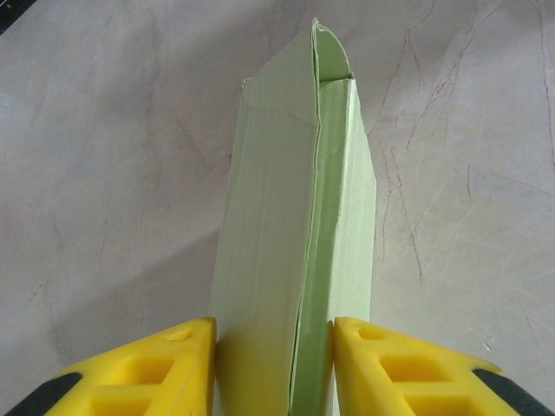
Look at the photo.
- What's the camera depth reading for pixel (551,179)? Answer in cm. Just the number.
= 16.7
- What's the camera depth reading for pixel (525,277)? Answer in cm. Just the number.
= 15.9
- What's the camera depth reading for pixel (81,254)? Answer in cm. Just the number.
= 26.8
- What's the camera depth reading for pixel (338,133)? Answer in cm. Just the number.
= 9.6
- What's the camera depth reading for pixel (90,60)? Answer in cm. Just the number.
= 34.1
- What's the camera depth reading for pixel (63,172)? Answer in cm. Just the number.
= 30.6
